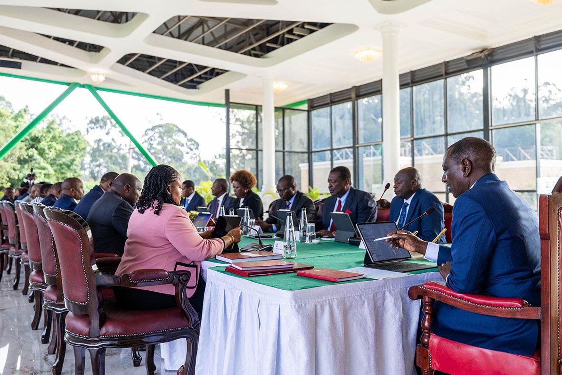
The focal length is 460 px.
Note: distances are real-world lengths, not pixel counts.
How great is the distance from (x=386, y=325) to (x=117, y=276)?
51.0 inches

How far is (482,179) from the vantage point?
6.71 ft

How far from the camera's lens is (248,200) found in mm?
6046

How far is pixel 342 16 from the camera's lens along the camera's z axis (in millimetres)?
7158

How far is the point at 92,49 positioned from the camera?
10.7 m

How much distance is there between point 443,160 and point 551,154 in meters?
7.15

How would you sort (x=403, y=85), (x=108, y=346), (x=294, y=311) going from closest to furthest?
(x=294, y=311) → (x=108, y=346) → (x=403, y=85)

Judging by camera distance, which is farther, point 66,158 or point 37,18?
point 66,158

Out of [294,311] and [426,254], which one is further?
[426,254]

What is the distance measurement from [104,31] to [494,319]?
325 inches

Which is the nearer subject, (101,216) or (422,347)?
(422,347)

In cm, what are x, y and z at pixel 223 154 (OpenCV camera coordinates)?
(-215, -121, 1722)

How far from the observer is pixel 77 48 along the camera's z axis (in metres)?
9.99

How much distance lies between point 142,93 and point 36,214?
11.2 meters

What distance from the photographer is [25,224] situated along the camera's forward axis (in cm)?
389

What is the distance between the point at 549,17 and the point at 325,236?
6.44 metres

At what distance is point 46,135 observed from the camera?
55.8 ft

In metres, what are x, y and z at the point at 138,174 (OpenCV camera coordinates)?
(-5.17, -0.47, 16.80)

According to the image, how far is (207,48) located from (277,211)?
6.21 m

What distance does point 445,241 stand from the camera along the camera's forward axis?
3.26m

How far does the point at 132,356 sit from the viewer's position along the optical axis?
328cm

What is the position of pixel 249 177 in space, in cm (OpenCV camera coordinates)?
(-42, -13, 614)

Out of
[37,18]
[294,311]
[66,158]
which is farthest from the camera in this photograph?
[66,158]
